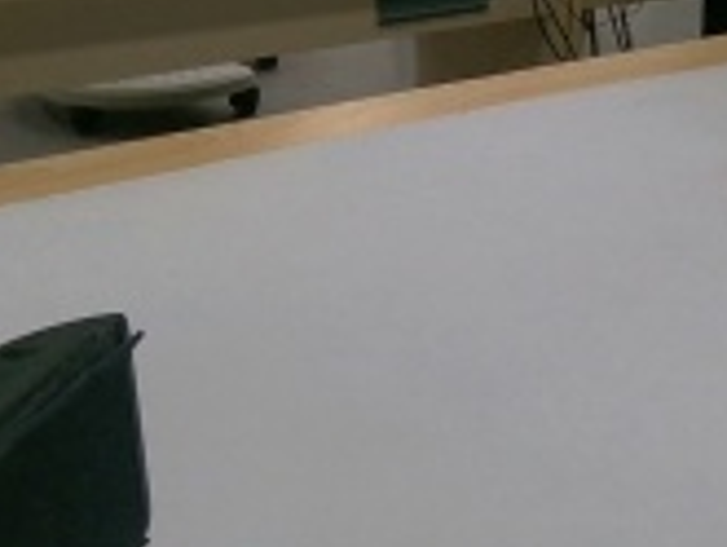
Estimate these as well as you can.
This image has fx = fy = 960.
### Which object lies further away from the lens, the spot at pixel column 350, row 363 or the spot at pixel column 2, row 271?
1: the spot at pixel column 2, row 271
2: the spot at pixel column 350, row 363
1

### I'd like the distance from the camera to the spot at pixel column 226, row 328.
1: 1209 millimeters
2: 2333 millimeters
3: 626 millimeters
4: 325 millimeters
4

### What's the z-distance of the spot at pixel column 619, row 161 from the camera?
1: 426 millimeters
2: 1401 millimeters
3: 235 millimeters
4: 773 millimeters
1

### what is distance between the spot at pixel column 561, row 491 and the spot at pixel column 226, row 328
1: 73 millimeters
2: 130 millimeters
2

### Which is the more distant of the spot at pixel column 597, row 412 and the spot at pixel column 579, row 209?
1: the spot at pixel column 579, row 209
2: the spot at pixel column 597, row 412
1

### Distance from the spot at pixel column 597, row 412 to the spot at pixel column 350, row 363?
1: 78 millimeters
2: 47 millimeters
1

